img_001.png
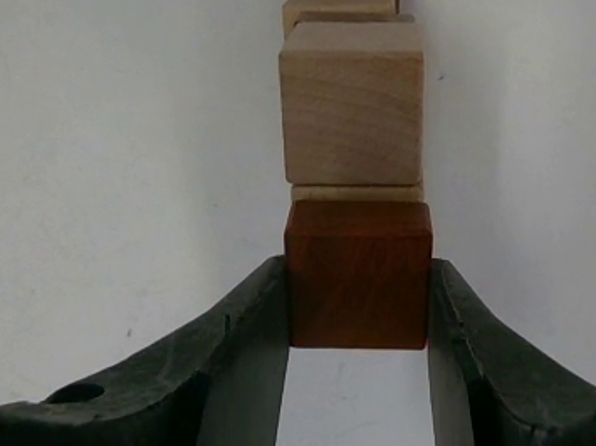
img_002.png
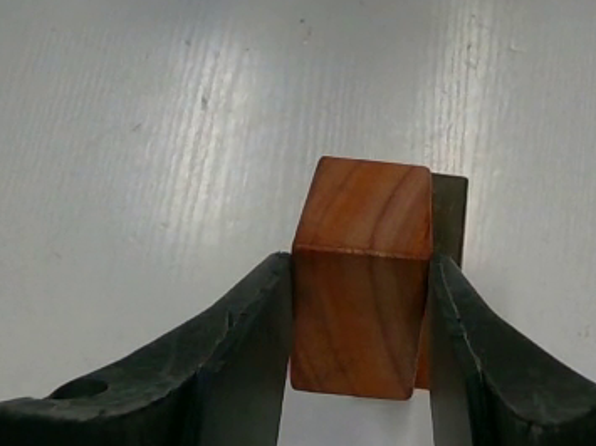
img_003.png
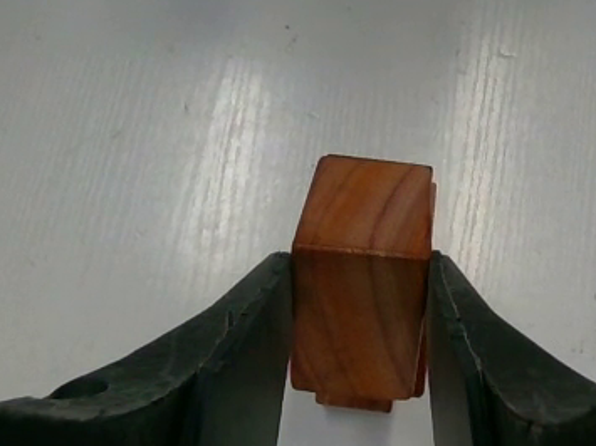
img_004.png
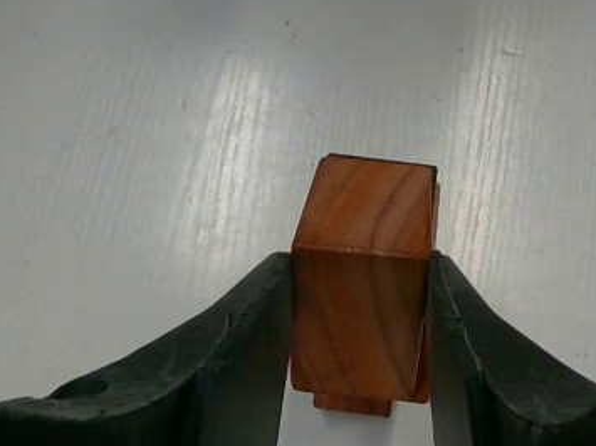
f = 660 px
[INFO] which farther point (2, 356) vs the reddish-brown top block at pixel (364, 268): point (2, 356)
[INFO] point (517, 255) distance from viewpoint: 0.264 meters
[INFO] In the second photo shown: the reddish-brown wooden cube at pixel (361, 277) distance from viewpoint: 0.141 meters
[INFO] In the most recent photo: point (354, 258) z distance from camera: 0.139 meters
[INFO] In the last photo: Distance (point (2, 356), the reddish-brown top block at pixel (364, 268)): 0.202 meters
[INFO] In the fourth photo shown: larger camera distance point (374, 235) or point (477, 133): point (477, 133)
